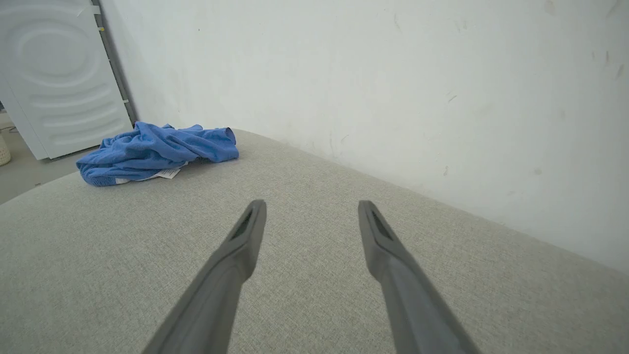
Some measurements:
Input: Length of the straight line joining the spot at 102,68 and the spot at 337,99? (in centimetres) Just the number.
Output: 149.2
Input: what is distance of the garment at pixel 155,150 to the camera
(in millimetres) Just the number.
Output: 332
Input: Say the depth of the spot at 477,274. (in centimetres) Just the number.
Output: 23.2
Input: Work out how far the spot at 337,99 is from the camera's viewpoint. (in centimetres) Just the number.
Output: 53.5
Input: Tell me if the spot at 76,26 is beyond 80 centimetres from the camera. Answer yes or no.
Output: Yes
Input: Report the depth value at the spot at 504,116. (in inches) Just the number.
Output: 14.0
